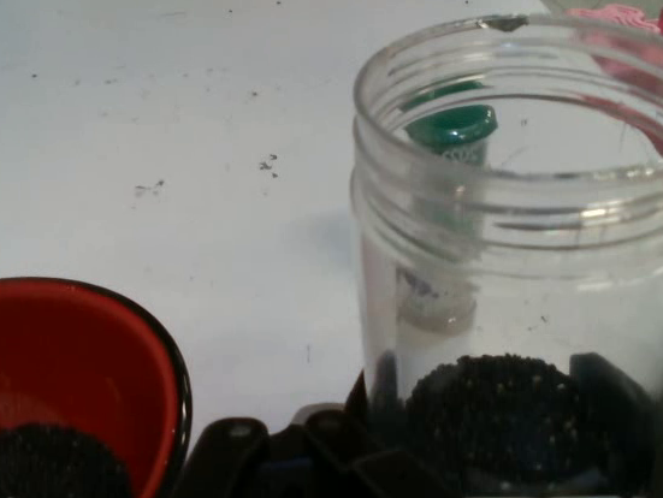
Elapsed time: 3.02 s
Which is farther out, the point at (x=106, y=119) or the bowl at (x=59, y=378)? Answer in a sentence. In this photo, of the point at (x=106, y=119) and the bowl at (x=59, y=378), the more distant one is the point at (x=106, y=119).
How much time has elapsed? 3.02 s
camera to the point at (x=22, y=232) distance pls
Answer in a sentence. Along the camera's viewing axis, the point at (x=22, y=232) is 41.3cm out.
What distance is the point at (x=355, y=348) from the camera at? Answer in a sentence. From the lens, the point at (x=355, y=348) is about 32.3cm away.
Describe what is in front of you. A clear open jar stands on the right of a whitish surface, with dark granular material in view at its lower part. At the lower left is a red bowl with a dark rim, also holding dark grains. A small container with a green top is visible through the jar, something pink is in the upper right corner, and dark specks are scattered on the surface.
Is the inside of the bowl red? Yes, it's red.
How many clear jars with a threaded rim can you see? There is one clear jar with a threaded rim.
